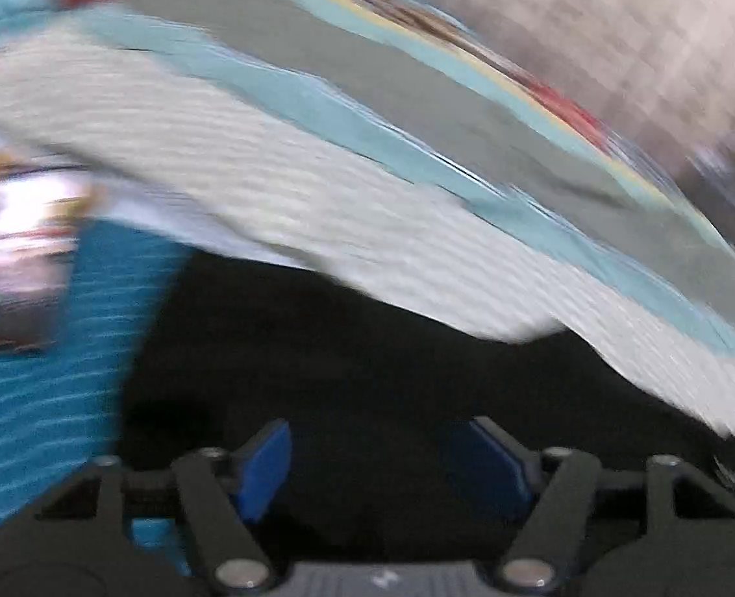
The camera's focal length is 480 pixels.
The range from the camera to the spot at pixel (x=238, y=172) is 16 inches.
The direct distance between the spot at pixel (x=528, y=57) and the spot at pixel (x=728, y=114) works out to 28 inches.
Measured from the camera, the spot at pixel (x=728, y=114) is 45 inches away.
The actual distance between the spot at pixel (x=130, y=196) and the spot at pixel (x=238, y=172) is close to 5 inches.
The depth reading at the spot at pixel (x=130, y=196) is 12 inches.
